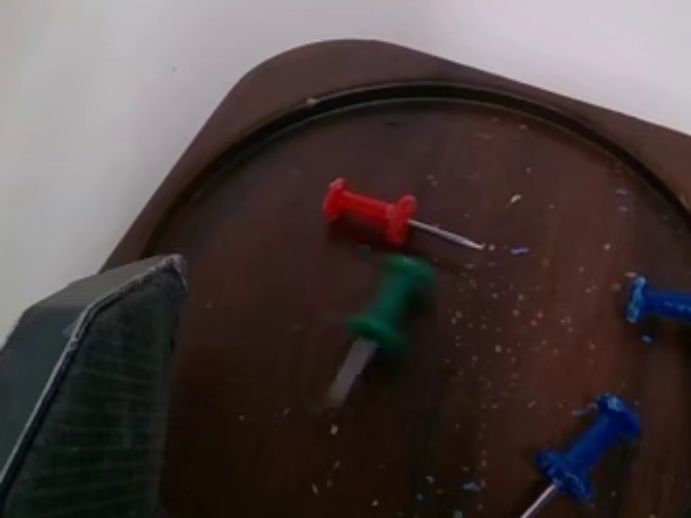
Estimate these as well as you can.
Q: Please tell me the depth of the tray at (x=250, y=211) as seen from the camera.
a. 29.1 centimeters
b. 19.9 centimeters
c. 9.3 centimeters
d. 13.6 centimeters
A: d
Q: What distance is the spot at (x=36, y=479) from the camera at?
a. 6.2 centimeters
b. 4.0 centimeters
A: a
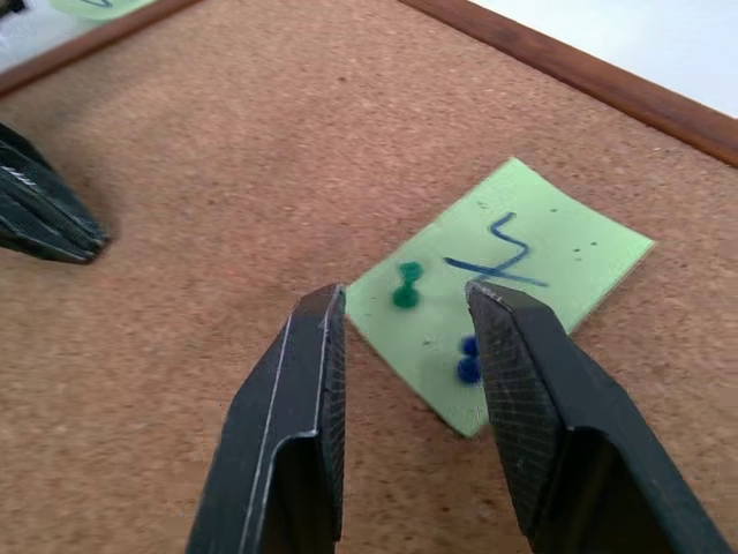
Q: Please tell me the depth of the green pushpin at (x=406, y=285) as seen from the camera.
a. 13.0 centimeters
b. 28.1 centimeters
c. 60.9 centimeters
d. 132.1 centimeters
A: a
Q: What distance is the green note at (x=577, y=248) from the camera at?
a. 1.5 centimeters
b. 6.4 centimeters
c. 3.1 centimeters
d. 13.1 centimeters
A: d
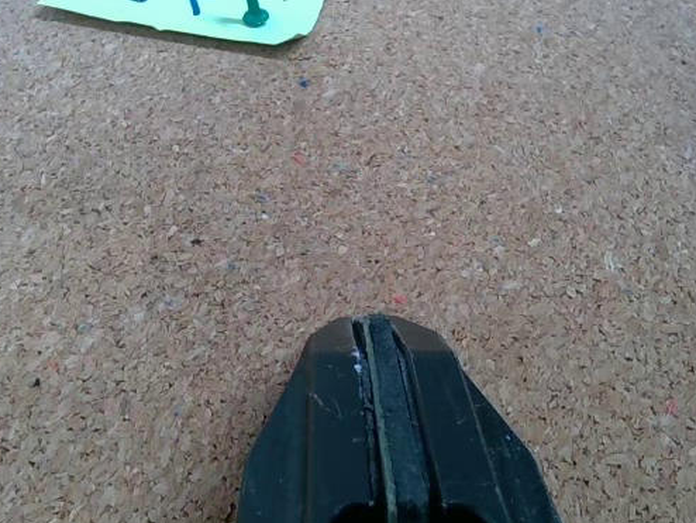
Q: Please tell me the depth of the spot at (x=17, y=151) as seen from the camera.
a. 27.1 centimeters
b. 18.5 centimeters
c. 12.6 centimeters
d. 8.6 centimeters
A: c
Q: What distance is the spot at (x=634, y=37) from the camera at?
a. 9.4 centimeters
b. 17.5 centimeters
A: b
